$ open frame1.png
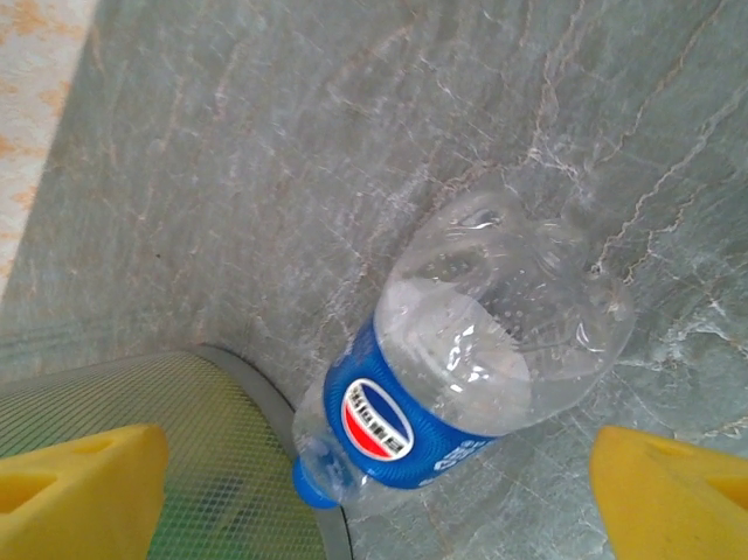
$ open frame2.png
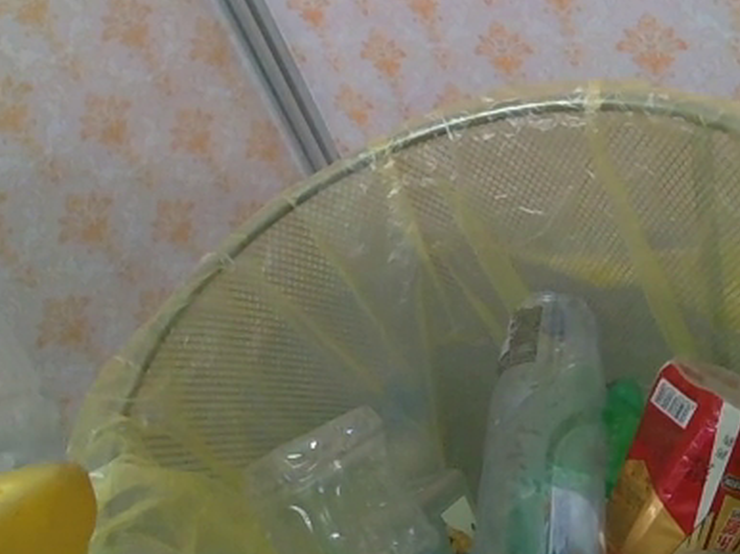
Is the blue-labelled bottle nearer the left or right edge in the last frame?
right
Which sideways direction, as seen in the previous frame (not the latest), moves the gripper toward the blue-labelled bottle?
right
